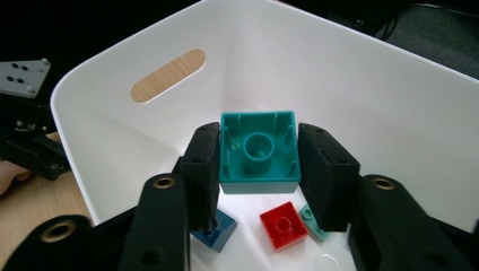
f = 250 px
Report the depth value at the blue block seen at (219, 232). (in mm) It's 216 mm away.
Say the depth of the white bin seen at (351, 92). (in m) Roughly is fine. 0.19 m from the camera.
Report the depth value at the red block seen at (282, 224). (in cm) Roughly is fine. I'd estimate 22 cm.
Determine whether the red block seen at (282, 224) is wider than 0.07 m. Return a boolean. false
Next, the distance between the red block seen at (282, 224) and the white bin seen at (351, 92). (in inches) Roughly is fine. ~5 in
